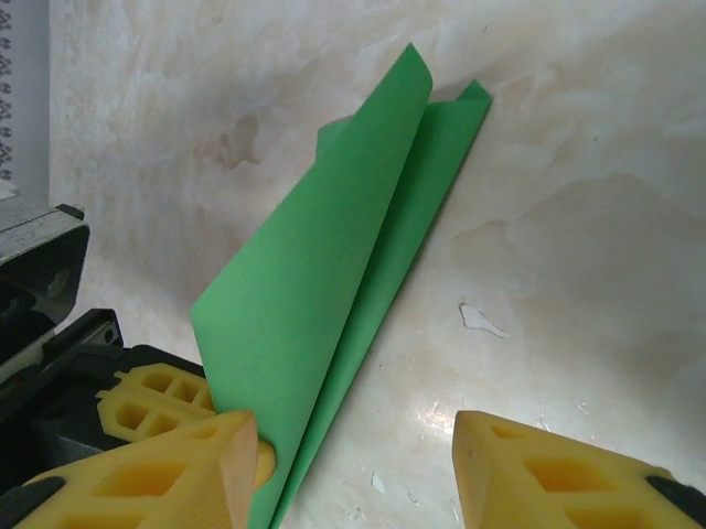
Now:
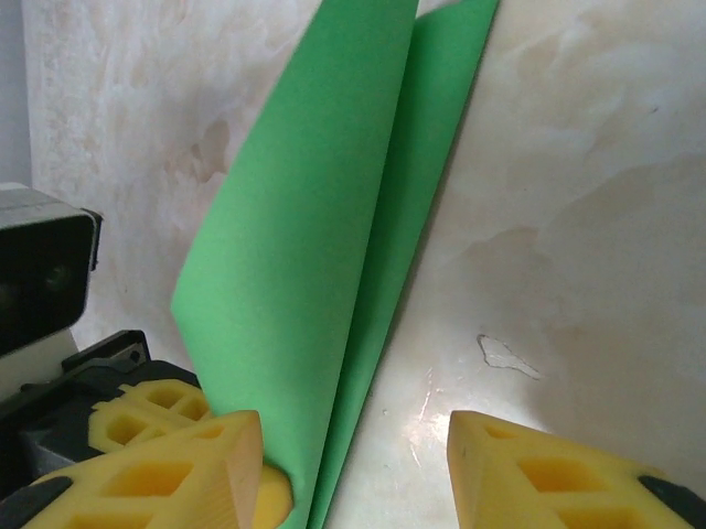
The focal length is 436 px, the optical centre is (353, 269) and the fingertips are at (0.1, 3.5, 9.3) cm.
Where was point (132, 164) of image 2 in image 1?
[160, 148]
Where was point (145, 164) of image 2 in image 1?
[173, 149]
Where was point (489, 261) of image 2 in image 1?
[471, 246]
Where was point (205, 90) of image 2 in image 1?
[237, 88]
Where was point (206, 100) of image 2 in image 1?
[238, 97]
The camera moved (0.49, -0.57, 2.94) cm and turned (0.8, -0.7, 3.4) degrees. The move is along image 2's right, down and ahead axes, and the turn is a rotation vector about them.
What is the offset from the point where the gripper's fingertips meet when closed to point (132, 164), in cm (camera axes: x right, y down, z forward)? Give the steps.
In image 1: (160, 148)
Lens distortion: small
Corrected for the turn = (160, 148) rotated by (-0.8, 0.7, -3.4) degrees = (160, 167)
Parallax in x = 160 - 132 = 28 px
Pixels from centre = 160 - 353 = -193 px
Depth = (focal length × move right - pixels from centre × move ahead) / parallax = (436 × 0.49 - (-193) × 2.94) / 28 = (213.64 - (-567.42)) / 28 = 781.06 / 28 = 27.9 cm
Right of the camera ≈ -14.3 cm
Down from the camera ≈ -6.8 cm
Offset = (right, down, depth) - fingertips = (-14.3, -6.8, 27.9) - (0.1, 3.5, 9.3) = (-14.4, -10.3, 18.6) cm
Between the fingers? no
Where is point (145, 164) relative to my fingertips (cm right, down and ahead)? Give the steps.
In image 1: (173, 149)
Lens distortion: small
Corrected for the turn = (173, 149) rotated by (-0.8, 0.7, -3.4) degrees = (173, 167)
Parallax in x = 173 - 145 = 28 px
Pixels from centre = 173 - 353 = -180 px
Depth = (focal length × move right - pixels from centre × move ahead) / parallax = (436 × 0.49 - (-180) × 2.94) / 28 = (213.64 - (-529.2)) / 28 = 742.84 / 28 = 26.5 cm
Right of the camera ≈ -12.8 cm
Down from the camera ≈ -6.4 cm
Offset = (right, down, depth) - fingertips = (-12.8, -6.4, 26.5) - (0.1, 3.5, 9.3) = (-12.9, -9.9, 17.2) cm
Between the fingers? no
